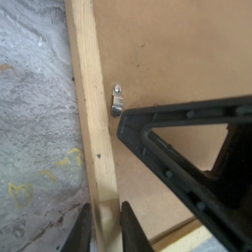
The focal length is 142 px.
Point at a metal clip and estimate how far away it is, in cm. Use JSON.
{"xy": [117, 102], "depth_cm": 10.4}
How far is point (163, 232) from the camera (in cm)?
12.0
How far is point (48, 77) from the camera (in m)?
0.10
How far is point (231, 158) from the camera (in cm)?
8.2
